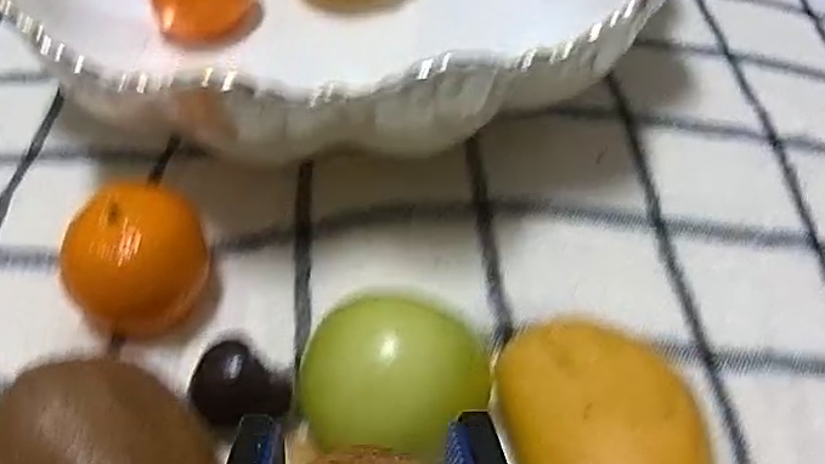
Measure the width of the tangerine from the image. Answer in mm. Roughly is fine. Leave out the unit.

47

I want the one farther from the camera, the white scalloped bowl or the yellow mango.

white scalloped bowl

closest to cam between the tangerine and the brown kiwi?

brown kiwi

